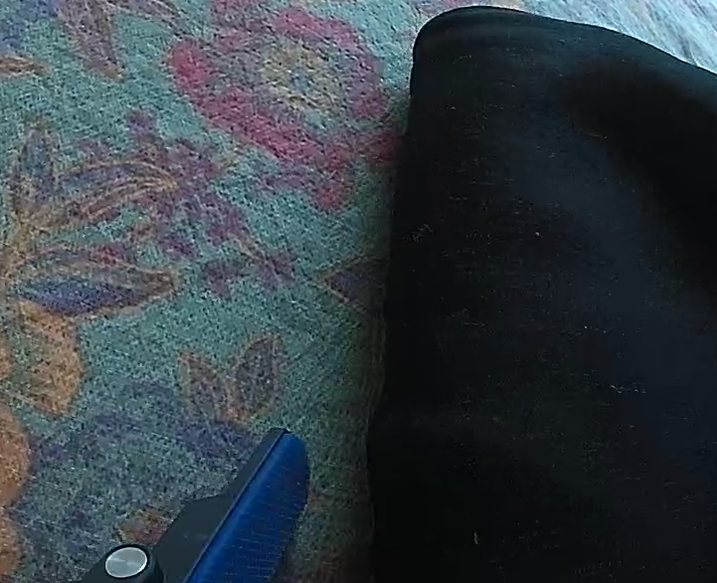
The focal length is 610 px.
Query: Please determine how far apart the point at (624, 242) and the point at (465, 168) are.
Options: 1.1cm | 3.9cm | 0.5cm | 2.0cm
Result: 3.9cm
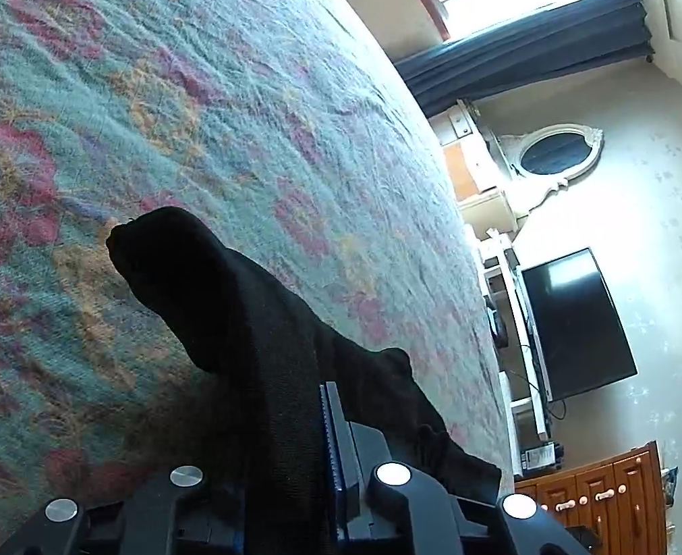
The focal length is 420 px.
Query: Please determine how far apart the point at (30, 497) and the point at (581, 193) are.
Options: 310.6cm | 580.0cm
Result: 310.6cm
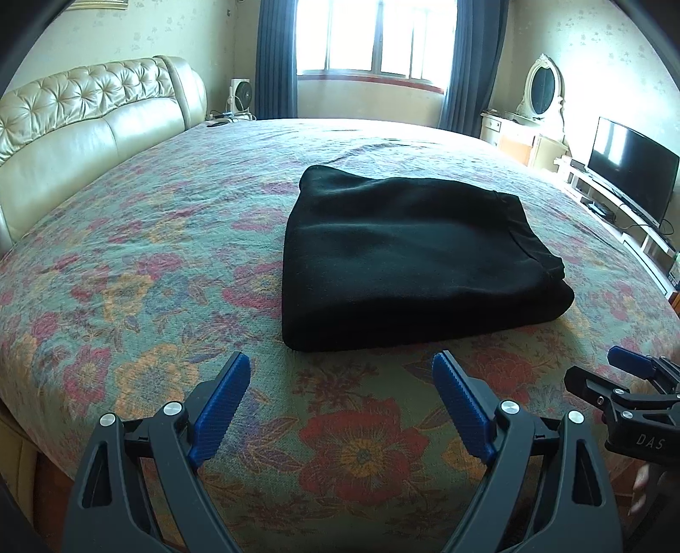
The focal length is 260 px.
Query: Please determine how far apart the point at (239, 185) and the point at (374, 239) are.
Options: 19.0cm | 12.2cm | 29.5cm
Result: 29.5cm
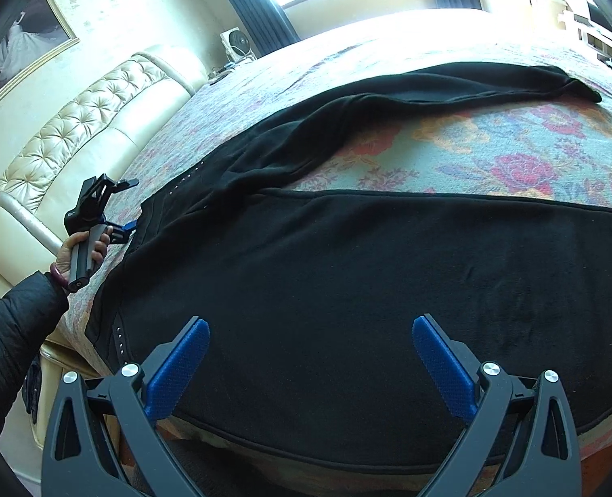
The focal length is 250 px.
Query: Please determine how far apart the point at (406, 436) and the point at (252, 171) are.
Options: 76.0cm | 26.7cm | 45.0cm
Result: 26.7cm
